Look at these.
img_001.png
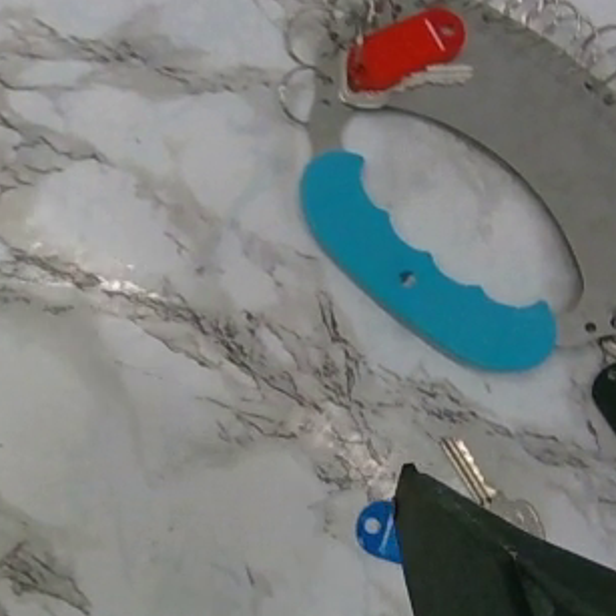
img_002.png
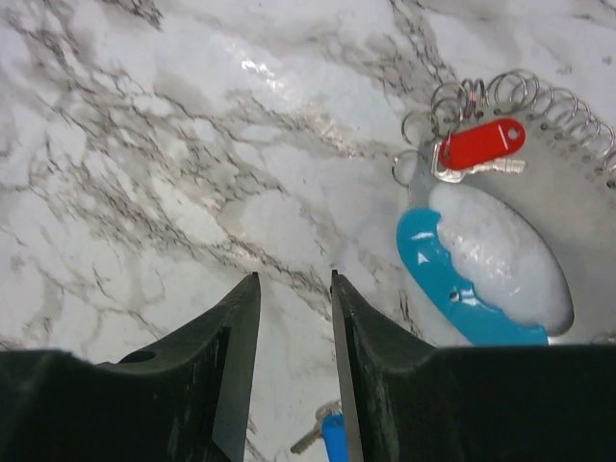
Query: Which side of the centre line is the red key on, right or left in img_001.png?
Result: right
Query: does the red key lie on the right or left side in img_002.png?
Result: right
